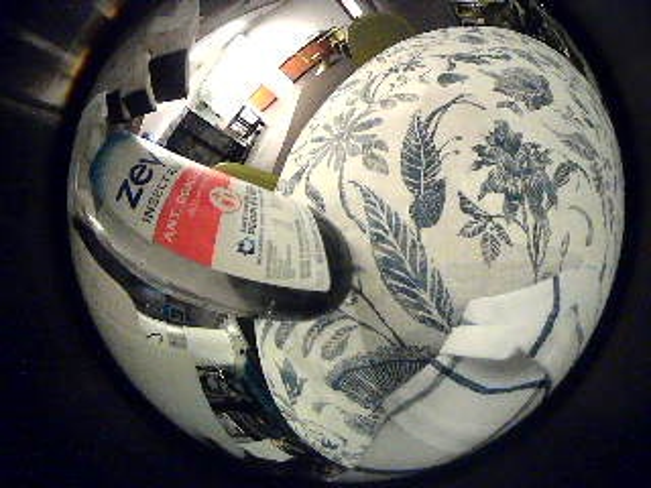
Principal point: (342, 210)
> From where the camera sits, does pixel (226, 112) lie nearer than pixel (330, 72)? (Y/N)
N.
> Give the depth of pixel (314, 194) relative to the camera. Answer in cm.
15.8 cm.
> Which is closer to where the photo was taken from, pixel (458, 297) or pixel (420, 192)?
Pixel (458, 297).
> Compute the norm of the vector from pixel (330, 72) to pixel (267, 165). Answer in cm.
256.3 cm.
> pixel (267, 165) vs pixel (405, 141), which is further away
Pixel (267, 165).
